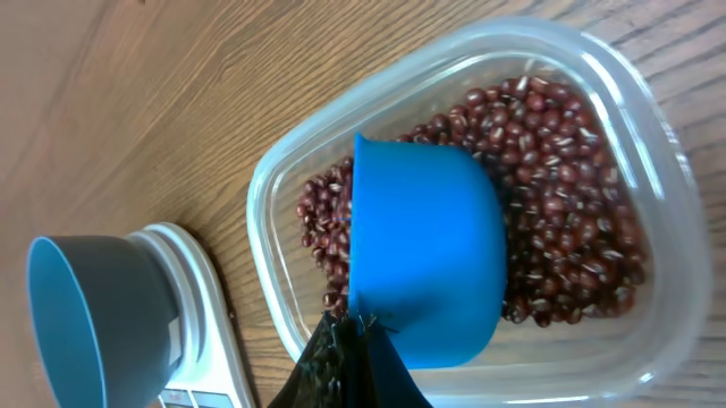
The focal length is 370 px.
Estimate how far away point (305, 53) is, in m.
0.238
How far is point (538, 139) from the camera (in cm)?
12.8
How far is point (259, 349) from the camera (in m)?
0.306
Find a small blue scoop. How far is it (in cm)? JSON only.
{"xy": [427, 234], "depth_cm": 10.8}
